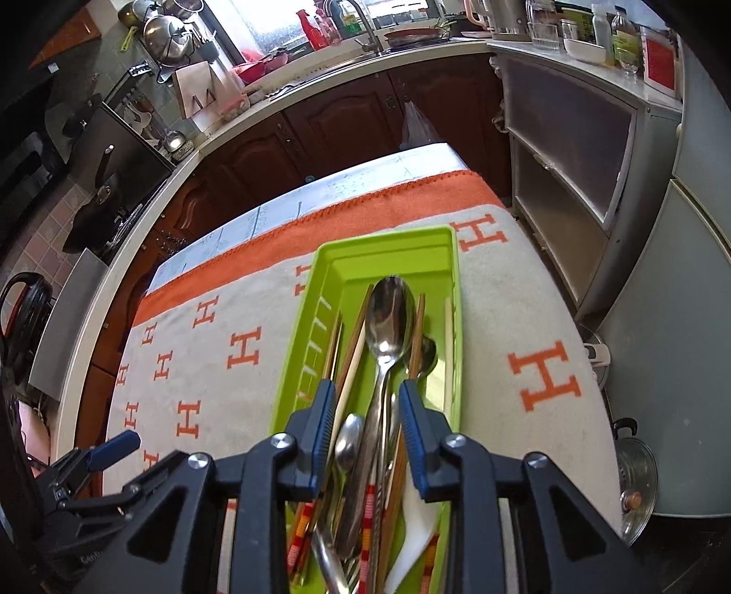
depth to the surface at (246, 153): 0.82 m
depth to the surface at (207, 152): 0.78 m
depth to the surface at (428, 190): 0.30 m
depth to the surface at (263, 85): 0.95 m
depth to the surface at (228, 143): 0.77 m
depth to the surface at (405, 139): 0.82 m
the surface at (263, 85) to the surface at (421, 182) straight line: 1.28 m
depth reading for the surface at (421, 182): 0.31 m
